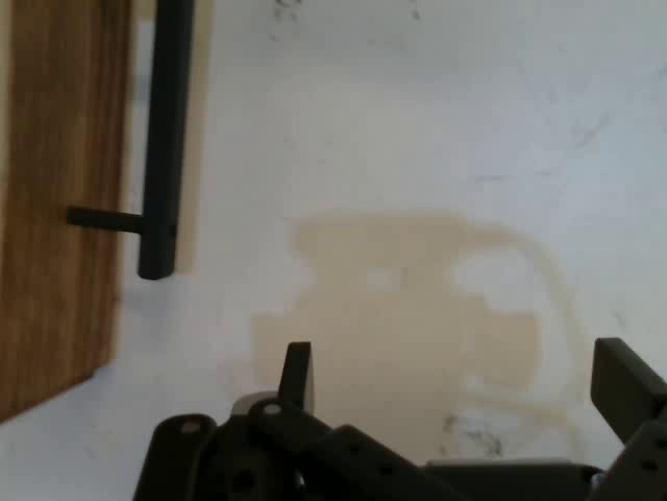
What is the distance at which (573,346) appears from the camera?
1.151 feet

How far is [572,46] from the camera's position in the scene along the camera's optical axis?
34.1 centimetres

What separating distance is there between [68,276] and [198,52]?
150 millimetres

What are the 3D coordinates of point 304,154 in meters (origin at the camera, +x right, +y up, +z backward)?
(-0.017, 0.056, -0.372)

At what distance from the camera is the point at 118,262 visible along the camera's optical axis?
1.256 feet

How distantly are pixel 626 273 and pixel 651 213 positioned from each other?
3.5cm

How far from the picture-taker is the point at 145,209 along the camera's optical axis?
1.051 ft

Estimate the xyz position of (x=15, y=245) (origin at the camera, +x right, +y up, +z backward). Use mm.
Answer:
(-146, 2, -292)

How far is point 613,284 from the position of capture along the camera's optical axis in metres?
0.345

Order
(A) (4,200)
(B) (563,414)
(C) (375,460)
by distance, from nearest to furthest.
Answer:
(C) (375,460) → (A) (4,200) → (B) (563,414)

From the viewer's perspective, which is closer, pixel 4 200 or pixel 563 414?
pixel 4 200

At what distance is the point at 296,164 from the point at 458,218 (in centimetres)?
10.0

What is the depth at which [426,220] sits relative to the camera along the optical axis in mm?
361

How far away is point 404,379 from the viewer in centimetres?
36.8

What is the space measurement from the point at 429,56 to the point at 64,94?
0.195m

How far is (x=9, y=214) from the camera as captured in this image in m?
0.286

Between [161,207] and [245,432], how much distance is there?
0.704ft

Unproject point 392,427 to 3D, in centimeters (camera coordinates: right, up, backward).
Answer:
(3.4, -10.4, -37.1)

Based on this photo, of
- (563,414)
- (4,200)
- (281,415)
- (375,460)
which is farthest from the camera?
(563,414)

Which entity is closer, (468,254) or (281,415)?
(281,415)

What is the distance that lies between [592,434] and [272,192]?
227 millimetres

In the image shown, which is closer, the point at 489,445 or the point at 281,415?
the point at 281,415

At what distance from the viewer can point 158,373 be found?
0.392m
